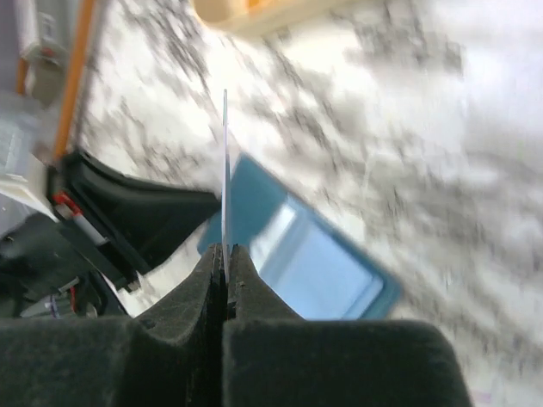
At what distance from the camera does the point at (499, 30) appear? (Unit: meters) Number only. 0.198
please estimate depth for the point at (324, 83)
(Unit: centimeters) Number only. 25.9
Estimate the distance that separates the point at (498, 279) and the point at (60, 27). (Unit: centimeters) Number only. 52.4
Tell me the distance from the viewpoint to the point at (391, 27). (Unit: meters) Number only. 0.230
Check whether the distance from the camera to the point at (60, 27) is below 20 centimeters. no
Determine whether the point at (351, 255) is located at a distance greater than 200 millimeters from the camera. yes
